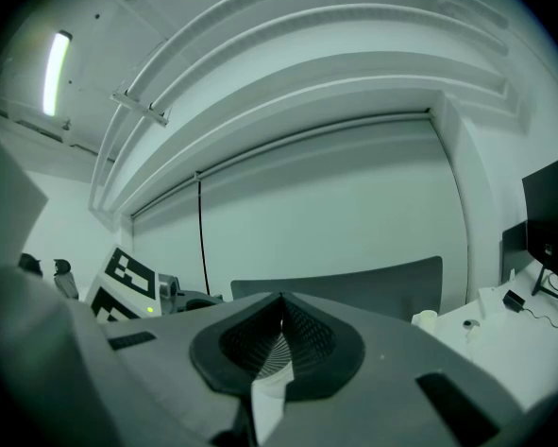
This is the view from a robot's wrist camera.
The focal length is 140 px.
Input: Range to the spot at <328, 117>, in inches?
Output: That's 26.5 inches.
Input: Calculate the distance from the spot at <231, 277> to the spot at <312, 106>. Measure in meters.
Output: It's about 1.106 meters.
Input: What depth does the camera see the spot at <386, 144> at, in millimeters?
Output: Close to 601 millimeters.
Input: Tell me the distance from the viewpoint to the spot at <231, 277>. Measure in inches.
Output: It's about 34.8 inches away.
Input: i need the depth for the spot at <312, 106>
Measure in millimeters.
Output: Maybe 598 millimeters.
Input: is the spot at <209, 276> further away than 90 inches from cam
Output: no
